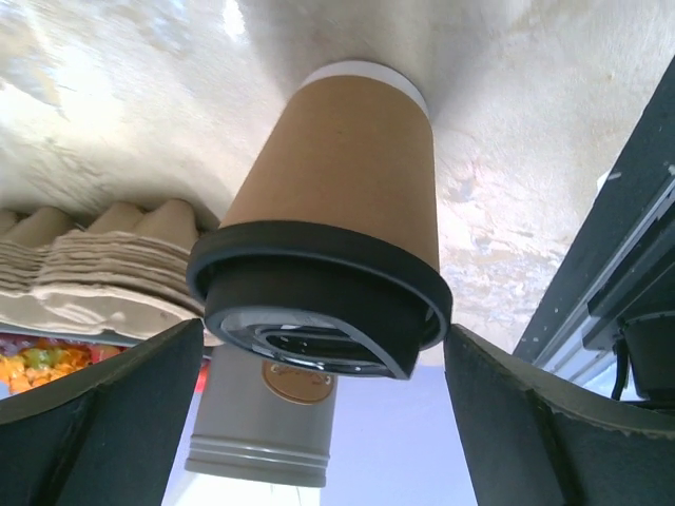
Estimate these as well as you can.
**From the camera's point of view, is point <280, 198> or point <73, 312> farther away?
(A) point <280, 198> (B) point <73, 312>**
B

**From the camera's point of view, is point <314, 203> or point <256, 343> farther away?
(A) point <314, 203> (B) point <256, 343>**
B

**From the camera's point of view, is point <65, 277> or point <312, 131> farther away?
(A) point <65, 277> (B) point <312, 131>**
A

